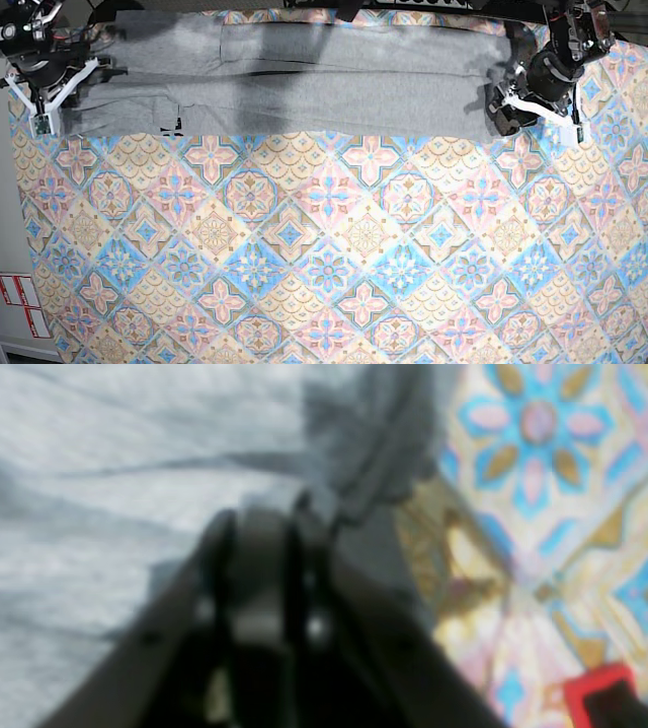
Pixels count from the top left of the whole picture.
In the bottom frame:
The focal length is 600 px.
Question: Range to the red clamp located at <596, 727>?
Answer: 25.7 cm

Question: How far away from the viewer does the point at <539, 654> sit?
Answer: 25.8 cm

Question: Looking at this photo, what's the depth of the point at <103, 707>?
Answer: 6.9 cm

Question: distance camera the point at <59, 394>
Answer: 17.0 cm

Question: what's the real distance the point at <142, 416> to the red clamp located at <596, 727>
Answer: 21.9 cm

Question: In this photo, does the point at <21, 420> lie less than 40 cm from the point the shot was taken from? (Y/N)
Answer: Y

